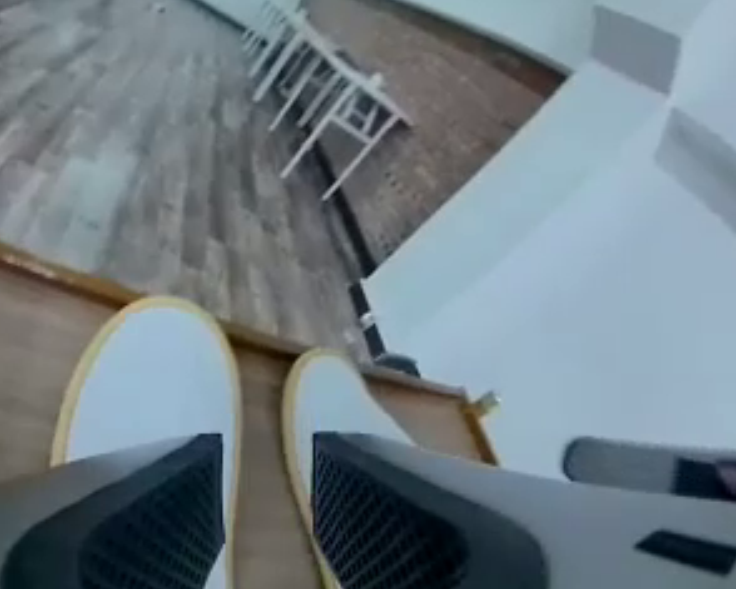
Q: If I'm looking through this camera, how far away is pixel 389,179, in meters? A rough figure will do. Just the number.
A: 2.27
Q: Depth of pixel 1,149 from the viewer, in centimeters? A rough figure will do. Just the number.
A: 83
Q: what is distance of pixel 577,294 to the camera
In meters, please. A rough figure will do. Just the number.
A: 1.38
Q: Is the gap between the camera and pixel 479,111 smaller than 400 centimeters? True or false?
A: true
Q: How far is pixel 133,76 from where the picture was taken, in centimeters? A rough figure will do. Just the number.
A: 174
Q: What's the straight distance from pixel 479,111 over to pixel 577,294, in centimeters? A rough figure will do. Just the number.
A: 111
